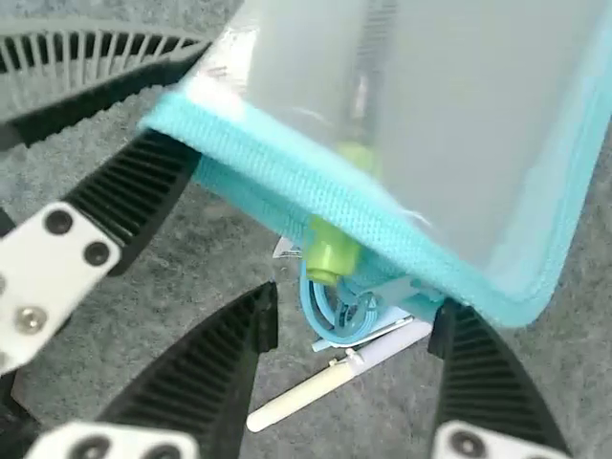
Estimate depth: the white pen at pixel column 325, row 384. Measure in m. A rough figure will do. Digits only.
0.25

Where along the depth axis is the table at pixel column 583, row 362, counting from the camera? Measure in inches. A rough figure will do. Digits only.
10

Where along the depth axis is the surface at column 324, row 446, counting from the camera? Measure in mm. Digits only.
271

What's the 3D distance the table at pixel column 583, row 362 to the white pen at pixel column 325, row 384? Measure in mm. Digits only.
158

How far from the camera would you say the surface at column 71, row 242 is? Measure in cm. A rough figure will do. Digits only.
10

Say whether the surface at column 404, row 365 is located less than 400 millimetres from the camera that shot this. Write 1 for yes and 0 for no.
1

